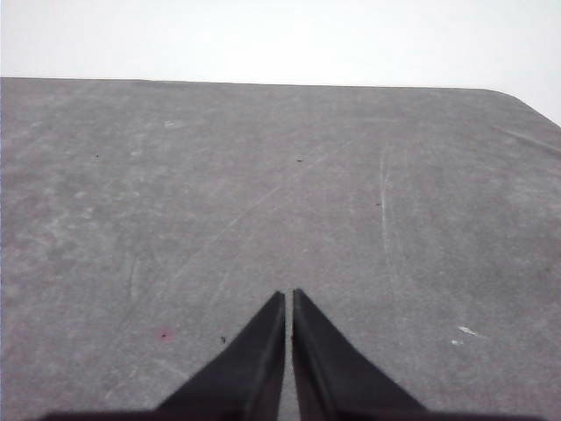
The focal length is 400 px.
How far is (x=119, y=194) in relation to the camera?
38.0cm

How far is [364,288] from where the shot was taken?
28.8 cm

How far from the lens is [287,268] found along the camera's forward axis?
301 millimetres

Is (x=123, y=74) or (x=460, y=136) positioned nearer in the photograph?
(x=460, y=136)

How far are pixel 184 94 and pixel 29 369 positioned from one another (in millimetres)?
492

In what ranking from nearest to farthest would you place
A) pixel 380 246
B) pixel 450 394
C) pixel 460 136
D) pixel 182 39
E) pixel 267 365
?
1. pixel 267 365
2. pixel 450 394
3. pixel 380 246
4. pixel 460 136
5. pixel 182 39

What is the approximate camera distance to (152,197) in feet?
1.239

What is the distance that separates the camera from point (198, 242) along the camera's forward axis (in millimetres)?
324

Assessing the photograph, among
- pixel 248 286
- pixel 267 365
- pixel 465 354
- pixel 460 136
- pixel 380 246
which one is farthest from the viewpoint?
pixel 460 136

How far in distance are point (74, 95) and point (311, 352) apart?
25.73 inches

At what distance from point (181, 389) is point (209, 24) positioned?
2.176 ft

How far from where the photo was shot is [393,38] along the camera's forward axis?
0.653m

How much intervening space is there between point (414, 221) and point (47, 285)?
11.71 inches

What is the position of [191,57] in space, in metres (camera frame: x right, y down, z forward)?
(-0.161, -0.254, 0.666)

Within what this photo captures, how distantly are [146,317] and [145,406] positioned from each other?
6.1 centimetres

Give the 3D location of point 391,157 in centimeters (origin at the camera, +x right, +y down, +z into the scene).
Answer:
(12.2, -6.1, 46.9)

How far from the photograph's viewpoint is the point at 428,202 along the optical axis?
39.0cm

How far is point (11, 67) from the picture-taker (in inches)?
26.27

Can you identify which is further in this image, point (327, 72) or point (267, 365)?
point (327, 72)

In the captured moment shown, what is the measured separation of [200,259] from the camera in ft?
1.009

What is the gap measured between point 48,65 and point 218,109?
1.064ft

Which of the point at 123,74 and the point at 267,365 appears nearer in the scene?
the point at 267,365

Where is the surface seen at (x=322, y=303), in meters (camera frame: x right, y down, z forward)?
(0.023, 0.065, 0.273)
